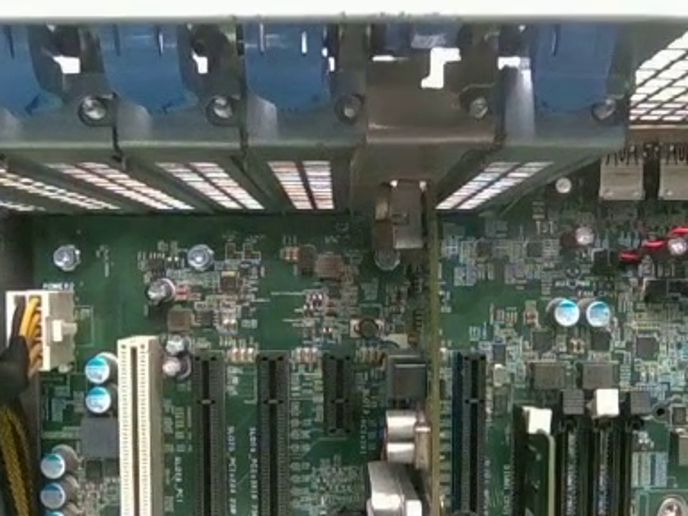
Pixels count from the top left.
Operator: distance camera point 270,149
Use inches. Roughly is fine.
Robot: about 5 in
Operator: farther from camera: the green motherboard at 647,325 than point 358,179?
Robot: yes
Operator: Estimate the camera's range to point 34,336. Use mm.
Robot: about 197 mm
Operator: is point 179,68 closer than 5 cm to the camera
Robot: no
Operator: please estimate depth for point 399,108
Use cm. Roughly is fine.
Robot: about 12 cm
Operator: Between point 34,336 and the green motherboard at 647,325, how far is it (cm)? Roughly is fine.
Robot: about 19 cm
